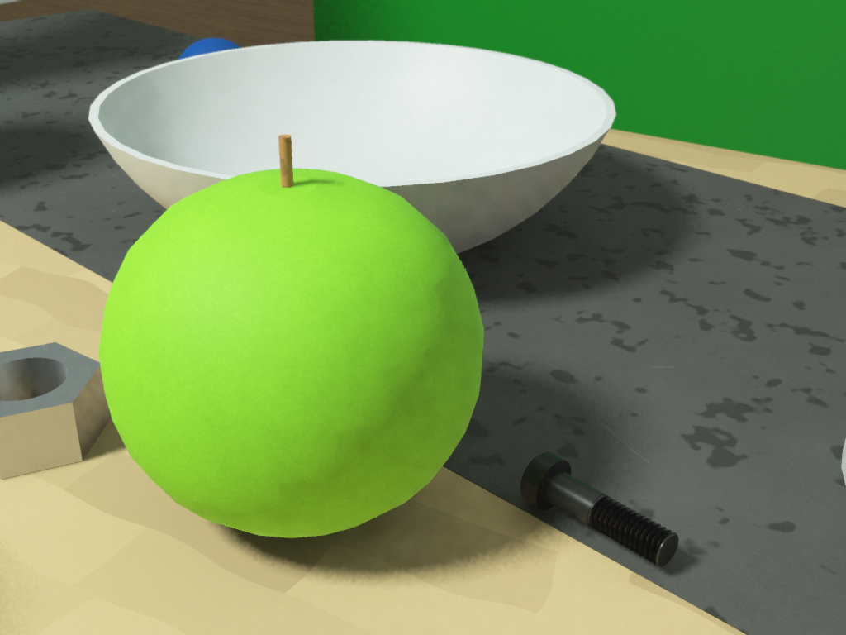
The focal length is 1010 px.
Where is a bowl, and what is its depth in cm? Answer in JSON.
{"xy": [364, 125], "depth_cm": 43.2}
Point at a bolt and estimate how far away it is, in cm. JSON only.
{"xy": [595, 508], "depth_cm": 21.9}
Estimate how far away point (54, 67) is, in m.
0.587
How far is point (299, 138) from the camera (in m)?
0.424
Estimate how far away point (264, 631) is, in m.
0.198
